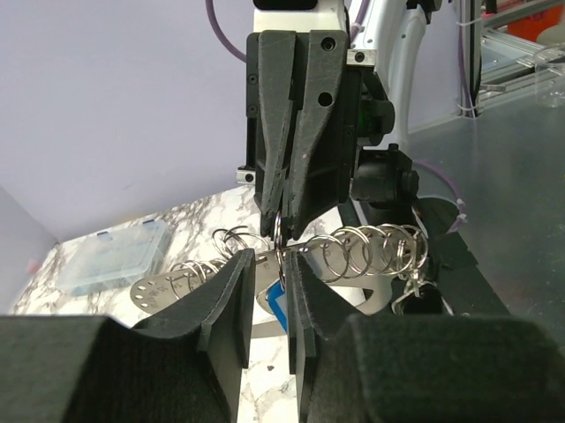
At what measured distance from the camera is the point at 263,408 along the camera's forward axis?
40.2 cm

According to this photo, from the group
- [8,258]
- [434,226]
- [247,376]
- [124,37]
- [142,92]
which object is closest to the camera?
[247,376]

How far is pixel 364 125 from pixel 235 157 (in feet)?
1.653

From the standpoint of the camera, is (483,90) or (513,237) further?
(483,90)

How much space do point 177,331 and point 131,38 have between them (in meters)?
0.711

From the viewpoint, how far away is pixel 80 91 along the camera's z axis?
2.217 feet

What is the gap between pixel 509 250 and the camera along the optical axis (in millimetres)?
455

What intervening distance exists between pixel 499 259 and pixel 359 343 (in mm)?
499

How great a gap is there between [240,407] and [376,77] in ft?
1.309

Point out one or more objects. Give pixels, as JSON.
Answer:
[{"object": "blue key", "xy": [275, 307]}]

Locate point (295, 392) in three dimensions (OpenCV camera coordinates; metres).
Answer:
(0.012, 0.208, 0.405)

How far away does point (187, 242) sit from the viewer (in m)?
0.697

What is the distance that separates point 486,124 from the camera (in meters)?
0.680

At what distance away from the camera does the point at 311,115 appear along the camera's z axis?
0.591 feet

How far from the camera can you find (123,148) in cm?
75.5

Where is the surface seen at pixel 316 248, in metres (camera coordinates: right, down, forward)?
(0.014, 0.014, 0.155)

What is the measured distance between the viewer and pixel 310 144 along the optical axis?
0.565ft

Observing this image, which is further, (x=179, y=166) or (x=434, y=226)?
(x=179, y=166)
